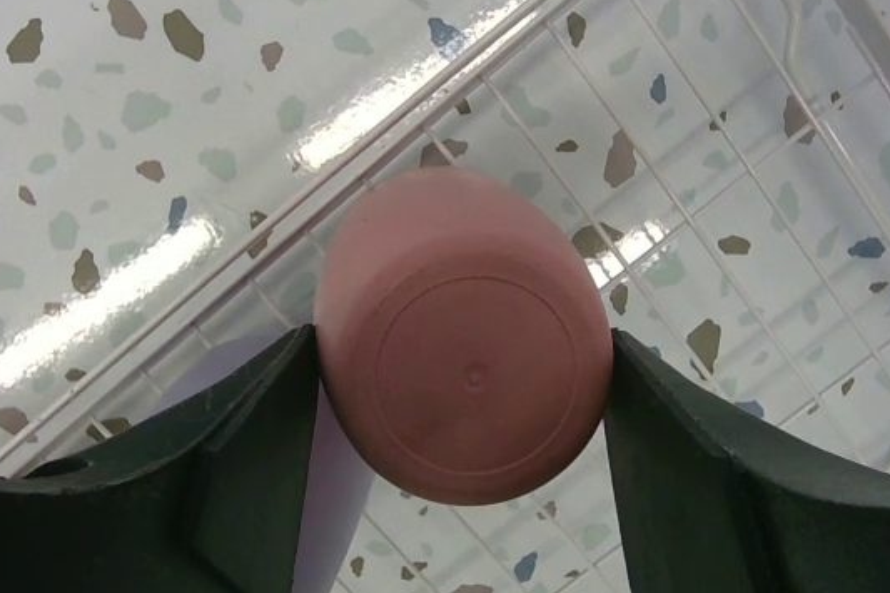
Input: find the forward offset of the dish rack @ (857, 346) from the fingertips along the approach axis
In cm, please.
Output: 7.5 cm
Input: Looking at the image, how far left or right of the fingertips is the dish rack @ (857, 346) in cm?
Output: right by 17.2 cm
